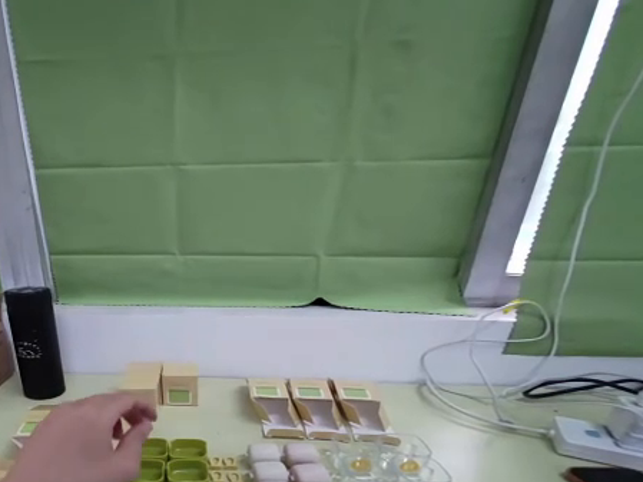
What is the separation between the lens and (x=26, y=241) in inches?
26.76

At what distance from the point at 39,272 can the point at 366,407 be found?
23.09 inches

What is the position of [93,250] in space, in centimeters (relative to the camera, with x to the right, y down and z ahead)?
(-38.0, 0.7, 73.9)

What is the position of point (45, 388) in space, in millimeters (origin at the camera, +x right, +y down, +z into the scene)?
(-393, 279, 562)

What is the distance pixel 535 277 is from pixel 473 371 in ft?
0.662

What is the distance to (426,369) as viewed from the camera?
785 mm

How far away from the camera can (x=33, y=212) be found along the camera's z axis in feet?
2.231

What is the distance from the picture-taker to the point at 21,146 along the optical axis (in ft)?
2.155

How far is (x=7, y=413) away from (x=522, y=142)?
0.876 meters

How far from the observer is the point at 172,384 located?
0.586 meters

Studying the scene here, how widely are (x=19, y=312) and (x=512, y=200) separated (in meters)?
0.743

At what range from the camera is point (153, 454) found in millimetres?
438

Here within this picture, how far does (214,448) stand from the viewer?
1.597ft

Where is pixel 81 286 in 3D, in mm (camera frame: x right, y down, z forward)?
(-418, 93, 749)

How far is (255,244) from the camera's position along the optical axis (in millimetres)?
799

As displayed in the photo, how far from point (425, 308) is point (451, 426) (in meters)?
0.257

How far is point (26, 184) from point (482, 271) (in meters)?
0.749

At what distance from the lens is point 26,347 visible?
53.9 centimetres
